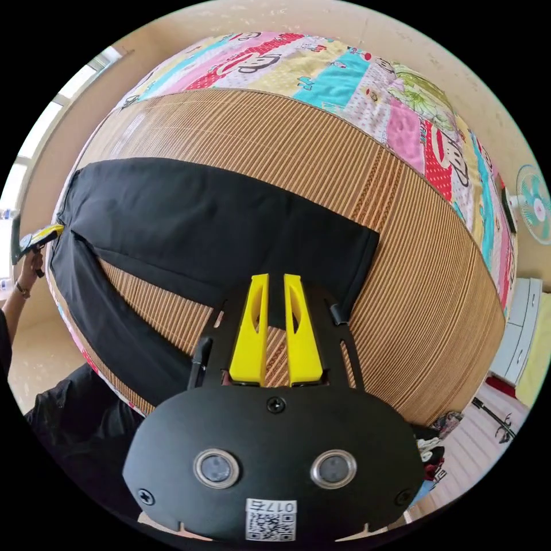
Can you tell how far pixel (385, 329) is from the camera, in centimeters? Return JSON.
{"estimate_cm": 25.7}
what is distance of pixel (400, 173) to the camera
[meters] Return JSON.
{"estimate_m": 0.232}
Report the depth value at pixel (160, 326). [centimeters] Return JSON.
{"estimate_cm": 26.1}
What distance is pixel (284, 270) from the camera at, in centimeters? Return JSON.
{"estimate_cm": 24.7}
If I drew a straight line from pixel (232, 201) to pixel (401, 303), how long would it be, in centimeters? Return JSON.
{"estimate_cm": 36.0}
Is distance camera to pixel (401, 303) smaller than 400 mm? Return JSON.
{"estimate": true}
